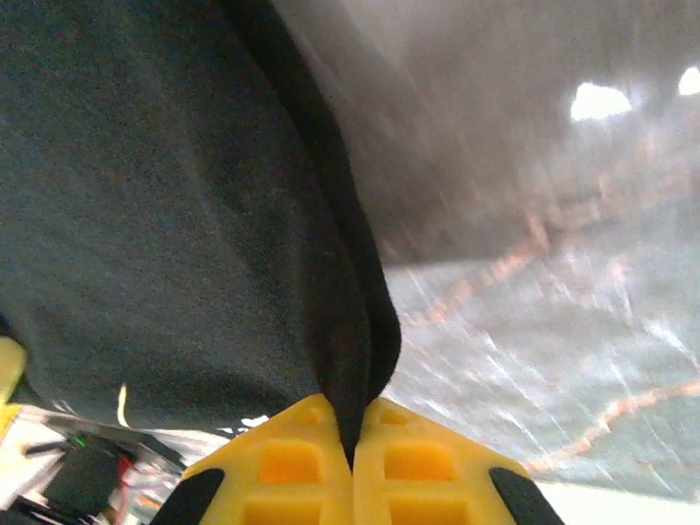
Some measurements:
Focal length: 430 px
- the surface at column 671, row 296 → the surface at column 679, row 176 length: 3.1 centimeters.
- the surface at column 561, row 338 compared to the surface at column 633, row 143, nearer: The surface at column 633, row 143.
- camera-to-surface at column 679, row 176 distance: 6.9 centimeters.
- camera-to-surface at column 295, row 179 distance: 9.0 centimeters.
